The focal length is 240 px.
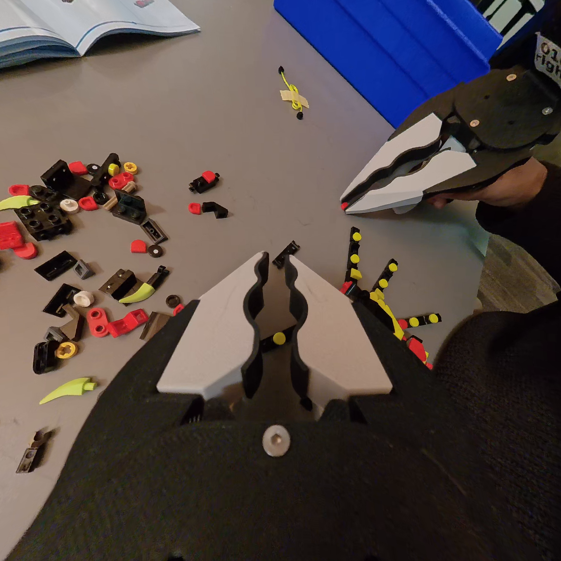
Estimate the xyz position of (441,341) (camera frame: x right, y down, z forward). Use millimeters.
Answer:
(153, 58, 224)

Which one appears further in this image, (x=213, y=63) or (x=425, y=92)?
(x=425, y=92)

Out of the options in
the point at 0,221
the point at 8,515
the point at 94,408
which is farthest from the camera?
the point at 0,221

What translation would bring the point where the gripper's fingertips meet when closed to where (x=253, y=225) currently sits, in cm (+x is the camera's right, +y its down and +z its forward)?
(-2.1, -2.9, 3.4)

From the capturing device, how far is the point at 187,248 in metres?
0.159

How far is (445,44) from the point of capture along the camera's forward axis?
0.254m

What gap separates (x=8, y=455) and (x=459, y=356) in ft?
0.950

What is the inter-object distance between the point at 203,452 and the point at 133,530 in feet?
0.046

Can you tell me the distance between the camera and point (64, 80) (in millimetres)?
166

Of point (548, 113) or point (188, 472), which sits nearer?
point (188, 472)

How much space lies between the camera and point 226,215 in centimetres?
17.6

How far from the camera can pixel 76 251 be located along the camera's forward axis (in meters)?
0.133

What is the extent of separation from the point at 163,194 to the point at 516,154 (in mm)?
262

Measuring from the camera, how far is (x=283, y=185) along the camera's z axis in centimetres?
21.4

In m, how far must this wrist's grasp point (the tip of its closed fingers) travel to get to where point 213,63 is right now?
0.228

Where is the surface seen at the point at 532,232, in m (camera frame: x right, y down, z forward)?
(0.281, -0.054, 0.263)

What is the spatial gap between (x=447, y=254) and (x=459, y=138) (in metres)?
0.127

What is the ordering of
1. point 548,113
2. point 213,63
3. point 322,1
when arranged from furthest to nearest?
point 322,1 > point 213,63 > point 548,113

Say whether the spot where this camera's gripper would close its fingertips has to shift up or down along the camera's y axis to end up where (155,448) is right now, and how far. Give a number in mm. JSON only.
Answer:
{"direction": "down", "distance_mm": 49}

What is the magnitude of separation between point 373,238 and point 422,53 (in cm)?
23.0

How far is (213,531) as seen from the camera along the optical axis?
39 millimetres

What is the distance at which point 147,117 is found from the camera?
0.182 m

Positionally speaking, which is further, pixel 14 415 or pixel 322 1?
pixel 322 1

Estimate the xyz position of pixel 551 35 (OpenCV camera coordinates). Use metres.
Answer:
(0.169, -0.153, 0.147)

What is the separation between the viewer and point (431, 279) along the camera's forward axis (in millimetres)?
251

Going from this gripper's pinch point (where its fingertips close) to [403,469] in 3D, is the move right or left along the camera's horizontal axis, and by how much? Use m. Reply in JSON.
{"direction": "right", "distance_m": 0.024}

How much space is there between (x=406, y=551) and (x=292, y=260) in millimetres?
103
